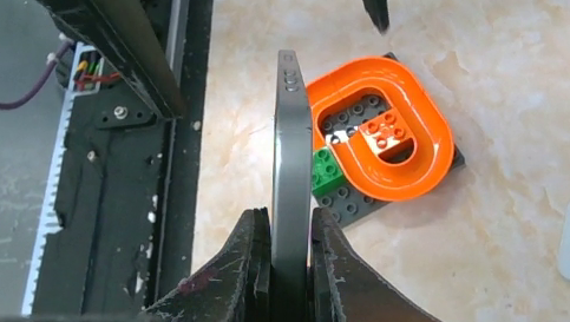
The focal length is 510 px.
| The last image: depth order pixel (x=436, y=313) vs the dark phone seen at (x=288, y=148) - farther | Pixel (x=436, y=313). |
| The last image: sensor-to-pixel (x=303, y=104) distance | 4.3 in. |
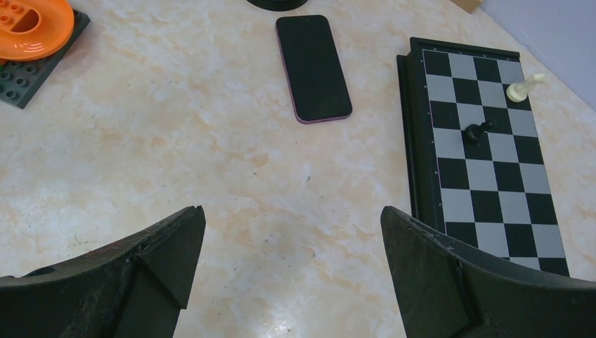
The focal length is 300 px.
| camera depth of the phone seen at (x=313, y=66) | 14.9 in. |
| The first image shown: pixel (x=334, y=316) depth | 3.0 in. |
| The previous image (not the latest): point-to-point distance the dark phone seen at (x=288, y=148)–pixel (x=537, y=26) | 17.3 in. |
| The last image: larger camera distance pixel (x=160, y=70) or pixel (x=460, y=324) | Pixel (x=160, y=70). |
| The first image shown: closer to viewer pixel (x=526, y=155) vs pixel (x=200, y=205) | Pixel (x=526, y=155). |
